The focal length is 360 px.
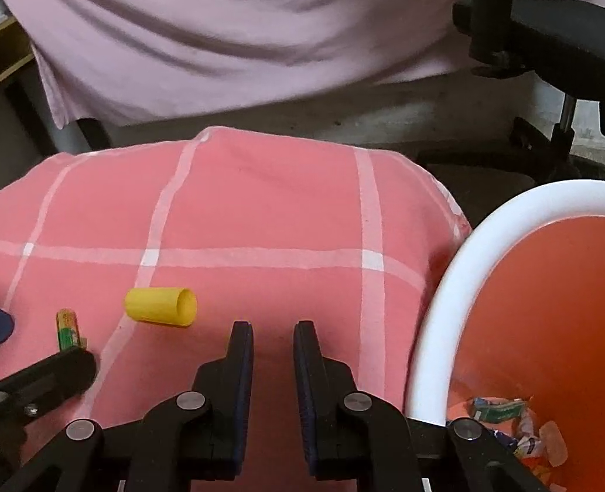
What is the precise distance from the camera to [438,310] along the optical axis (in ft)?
0.447

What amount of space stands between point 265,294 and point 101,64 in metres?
0.953

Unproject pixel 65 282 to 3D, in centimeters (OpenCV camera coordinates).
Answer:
(-12.8, 2.1, 16.5)

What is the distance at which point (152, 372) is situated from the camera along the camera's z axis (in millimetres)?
124

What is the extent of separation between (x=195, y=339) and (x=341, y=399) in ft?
0.239

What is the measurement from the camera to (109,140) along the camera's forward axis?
3.567 ft

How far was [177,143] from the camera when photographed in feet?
0.745

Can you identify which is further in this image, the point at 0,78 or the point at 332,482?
the point at 0,78

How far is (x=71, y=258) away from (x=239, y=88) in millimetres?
781

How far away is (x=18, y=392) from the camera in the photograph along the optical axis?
8.6cm

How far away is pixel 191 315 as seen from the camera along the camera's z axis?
13.9 centimetres

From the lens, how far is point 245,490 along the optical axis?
3.61 inches

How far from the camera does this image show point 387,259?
0.152 metres

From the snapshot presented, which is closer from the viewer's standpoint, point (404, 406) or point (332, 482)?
point (332, 482)

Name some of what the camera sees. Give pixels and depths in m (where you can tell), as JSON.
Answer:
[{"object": "battery", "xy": [68, 328], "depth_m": 0.140}, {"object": "yellow cap", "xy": [161, 306], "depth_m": 0.135}, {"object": "orange bin", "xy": [594, 375]}]

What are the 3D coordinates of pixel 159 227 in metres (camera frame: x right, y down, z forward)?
(-0.074, -0.009, 0.176)

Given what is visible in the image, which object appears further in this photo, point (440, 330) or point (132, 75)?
point (132, 75)

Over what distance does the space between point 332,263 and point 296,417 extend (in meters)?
0.065
